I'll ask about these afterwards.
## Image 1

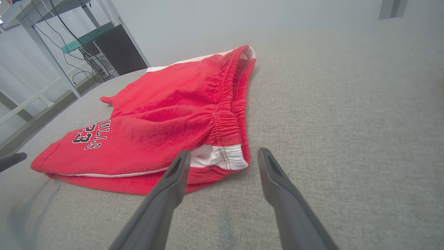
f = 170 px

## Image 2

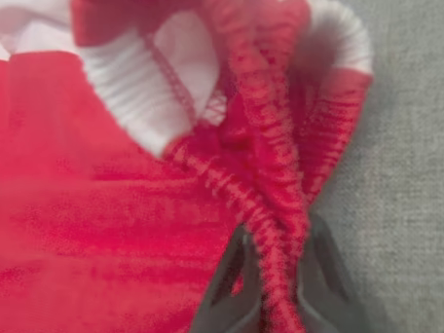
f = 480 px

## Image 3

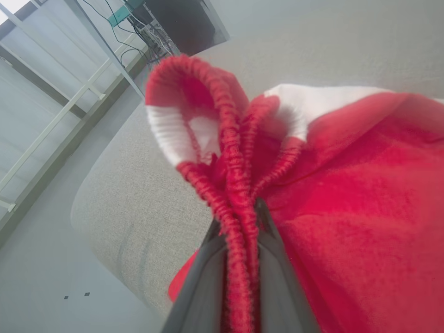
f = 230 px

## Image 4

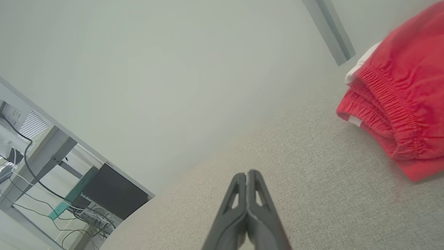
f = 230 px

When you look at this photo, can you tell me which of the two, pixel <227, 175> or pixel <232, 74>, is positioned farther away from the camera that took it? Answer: Pixel <232, 74>
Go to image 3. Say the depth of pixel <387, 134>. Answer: 5.2 in
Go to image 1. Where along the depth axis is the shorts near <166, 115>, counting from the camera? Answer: 7.7 in
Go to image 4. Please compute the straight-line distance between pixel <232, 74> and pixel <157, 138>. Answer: 15.8 in
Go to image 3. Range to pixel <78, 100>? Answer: 81.4 in
